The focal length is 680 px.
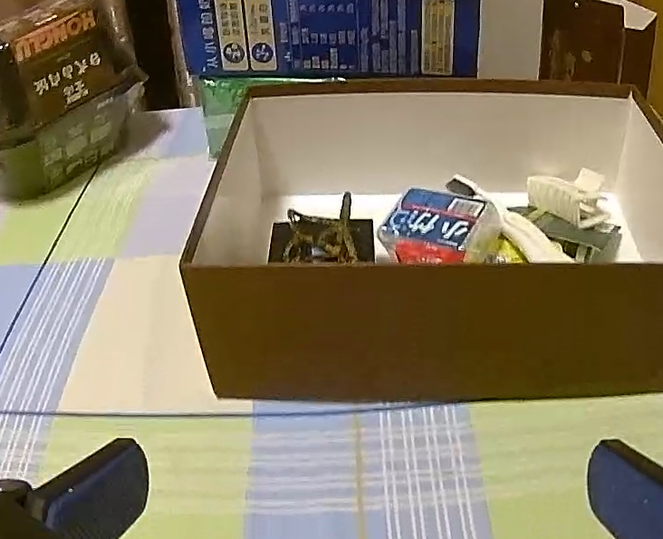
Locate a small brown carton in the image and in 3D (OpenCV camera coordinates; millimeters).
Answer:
[595,36], at (257, -232, 604)

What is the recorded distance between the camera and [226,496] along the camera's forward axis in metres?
0.407

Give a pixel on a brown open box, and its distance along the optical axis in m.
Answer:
(464, 322), 0.400 m

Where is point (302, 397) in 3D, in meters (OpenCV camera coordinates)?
(-0.021, 0.088, 0.461)

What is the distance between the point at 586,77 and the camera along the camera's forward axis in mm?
639

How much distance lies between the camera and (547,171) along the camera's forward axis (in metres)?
0.609

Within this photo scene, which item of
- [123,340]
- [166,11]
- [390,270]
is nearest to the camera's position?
[390,270]

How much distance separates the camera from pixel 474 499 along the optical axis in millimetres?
393

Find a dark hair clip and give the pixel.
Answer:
[323, 240]

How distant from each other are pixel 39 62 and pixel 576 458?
23.02 inches

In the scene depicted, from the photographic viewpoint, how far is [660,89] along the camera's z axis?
0.799 meters

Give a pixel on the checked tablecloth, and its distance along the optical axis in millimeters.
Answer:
(110, 376), 490 millimeters

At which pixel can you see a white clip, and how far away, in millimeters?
(568,195), 551 millimeters

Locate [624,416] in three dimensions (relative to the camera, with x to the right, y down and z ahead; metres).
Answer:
(0.202, 0.101, 0.429)

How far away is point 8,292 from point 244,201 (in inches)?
9.31

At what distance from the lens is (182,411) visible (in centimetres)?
46.2

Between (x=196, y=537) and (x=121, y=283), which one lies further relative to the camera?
(x=121, y=283)

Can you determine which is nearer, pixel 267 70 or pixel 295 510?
pixel 295 510

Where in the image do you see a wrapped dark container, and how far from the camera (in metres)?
(52, 95), 0.622 metres

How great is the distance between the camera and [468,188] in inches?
22.33

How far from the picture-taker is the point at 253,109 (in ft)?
1.925

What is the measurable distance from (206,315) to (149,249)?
0.217m

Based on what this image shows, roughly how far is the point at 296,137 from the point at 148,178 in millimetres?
187
